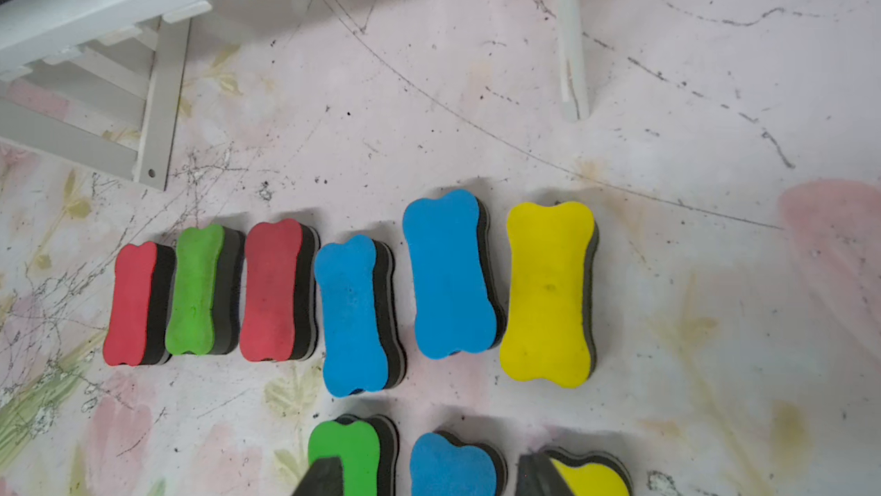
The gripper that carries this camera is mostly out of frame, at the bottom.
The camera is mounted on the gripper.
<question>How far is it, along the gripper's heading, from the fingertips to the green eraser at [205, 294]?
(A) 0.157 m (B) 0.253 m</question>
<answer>(A)</answer>
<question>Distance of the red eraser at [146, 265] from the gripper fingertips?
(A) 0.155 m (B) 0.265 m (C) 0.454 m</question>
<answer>(B)</answer>
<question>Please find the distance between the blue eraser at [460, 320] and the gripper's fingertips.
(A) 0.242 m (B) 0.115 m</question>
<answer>(B)</answer>
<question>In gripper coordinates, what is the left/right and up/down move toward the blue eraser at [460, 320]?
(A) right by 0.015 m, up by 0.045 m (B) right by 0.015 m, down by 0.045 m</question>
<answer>(B)</answer>
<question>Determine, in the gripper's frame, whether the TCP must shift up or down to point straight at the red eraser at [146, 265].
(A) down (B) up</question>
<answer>(A)</answer>
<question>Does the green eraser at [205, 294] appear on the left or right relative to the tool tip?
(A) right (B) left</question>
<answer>(B)</answer>
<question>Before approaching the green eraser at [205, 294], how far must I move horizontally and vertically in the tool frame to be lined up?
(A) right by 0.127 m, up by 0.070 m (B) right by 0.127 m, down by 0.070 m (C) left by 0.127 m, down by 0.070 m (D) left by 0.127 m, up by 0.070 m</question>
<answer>(C)</answer>
